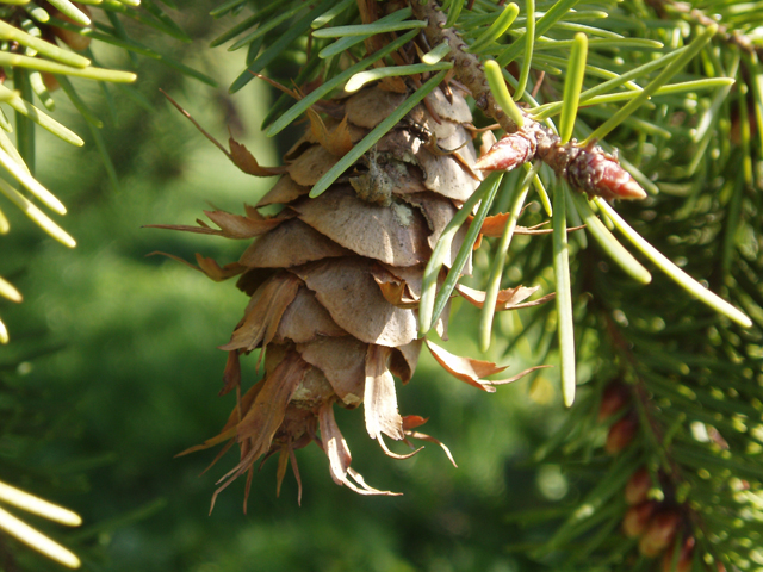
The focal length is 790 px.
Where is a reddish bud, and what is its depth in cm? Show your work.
Location: (602, 175)
Endpoints: (571, 161), (645, 197)
Apparent span = sqrt((645 - 571)^2 + (197 - 161)^2) = 82 px
Physical span: about 1.1 cm
Distance = focal length * physical span / apparent span = 790 * 1.1 / 82 = 10.6 cm
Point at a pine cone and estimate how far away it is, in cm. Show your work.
Location: (341, 281)
Endpoints: (248, 489), (402, 95)
Apparent span = sqrt((402 - 248)^2 + (489 - 95)^2) = 423 px
Physical span: about 6.5 cm
Distance = focal length * physical span / apparent span = 790 * 6.5 / 423 = 12.1 cm
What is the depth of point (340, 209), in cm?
12.0
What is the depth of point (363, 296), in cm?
11.9
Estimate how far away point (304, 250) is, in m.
0.122
